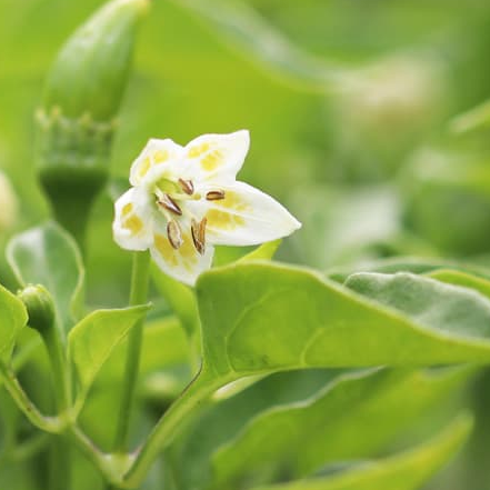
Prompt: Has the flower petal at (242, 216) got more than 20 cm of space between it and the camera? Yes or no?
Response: Yes

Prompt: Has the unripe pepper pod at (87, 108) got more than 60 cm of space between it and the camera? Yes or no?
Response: No

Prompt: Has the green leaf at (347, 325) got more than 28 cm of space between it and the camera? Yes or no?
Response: No

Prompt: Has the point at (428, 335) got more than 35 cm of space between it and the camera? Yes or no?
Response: No

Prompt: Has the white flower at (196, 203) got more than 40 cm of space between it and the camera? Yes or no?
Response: No

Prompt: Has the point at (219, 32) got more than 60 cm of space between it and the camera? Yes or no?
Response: No

